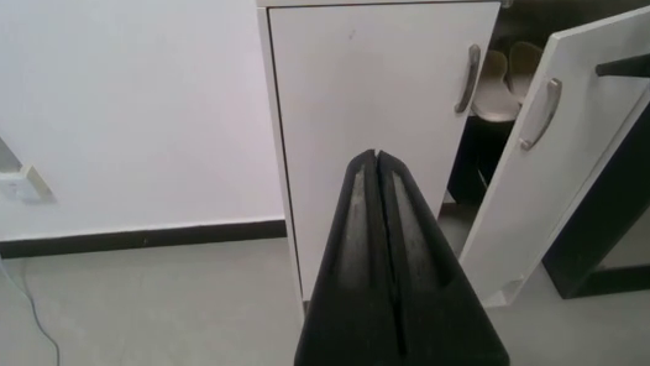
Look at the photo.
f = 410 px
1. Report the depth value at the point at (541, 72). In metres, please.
The point at (541, 72) sits about 0.428 m away.
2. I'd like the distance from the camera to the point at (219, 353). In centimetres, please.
Its depth is about 101.4 cm.
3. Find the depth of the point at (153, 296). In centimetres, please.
Depth: 111.0 cm.
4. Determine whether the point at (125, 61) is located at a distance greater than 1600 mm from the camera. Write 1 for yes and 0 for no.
0
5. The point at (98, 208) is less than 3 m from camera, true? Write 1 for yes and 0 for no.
1
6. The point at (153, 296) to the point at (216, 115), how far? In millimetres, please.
Close to 548 mm.
